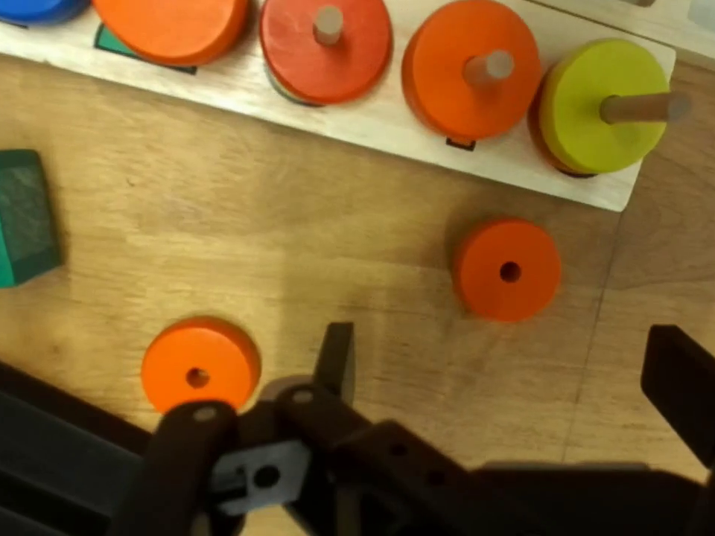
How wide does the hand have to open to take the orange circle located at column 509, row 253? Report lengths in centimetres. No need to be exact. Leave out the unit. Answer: 4
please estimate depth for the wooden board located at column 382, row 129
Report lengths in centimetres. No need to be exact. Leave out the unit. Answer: 17
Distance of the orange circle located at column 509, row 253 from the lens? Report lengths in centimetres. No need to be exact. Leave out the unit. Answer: 18
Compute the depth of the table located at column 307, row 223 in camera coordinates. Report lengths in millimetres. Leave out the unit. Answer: 185
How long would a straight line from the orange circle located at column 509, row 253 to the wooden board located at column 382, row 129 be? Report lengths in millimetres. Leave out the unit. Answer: 59
